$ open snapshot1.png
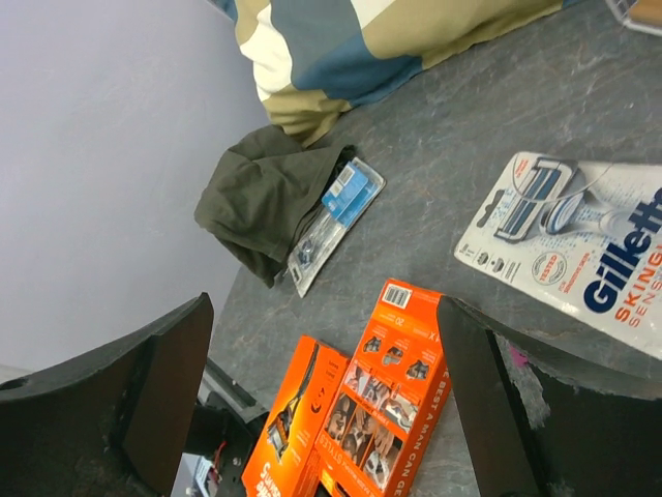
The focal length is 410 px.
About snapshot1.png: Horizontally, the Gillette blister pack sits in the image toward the right.
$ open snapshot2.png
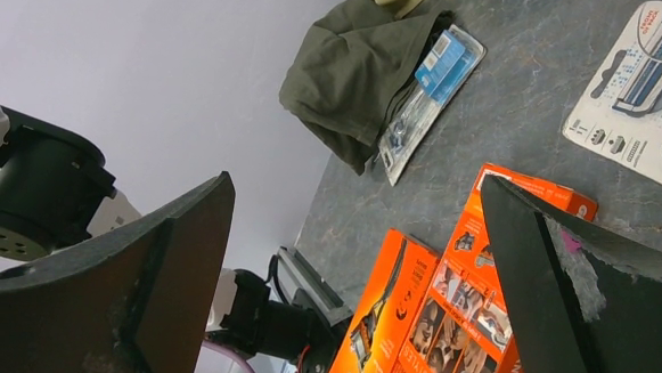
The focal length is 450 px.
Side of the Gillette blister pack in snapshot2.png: right.
